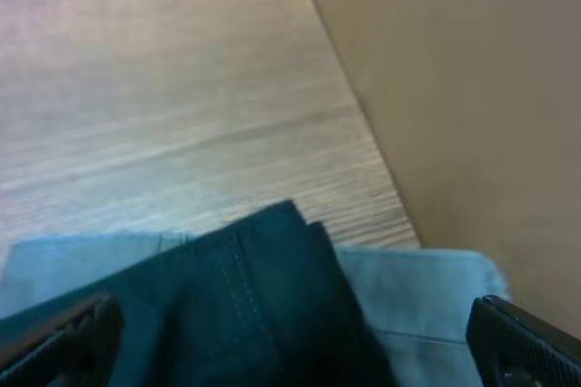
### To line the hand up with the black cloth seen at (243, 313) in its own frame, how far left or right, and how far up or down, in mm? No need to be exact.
20 millimetres to the left; 37 millimetres down.

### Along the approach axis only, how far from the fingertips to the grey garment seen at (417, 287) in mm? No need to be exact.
Approx. 53 millimetres.

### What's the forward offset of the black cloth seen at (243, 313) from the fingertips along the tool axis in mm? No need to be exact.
Approx. 38 millimetres.

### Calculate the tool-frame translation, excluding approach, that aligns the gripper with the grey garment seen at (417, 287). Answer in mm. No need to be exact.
52 millimetres to the right; 37 millimetres down.

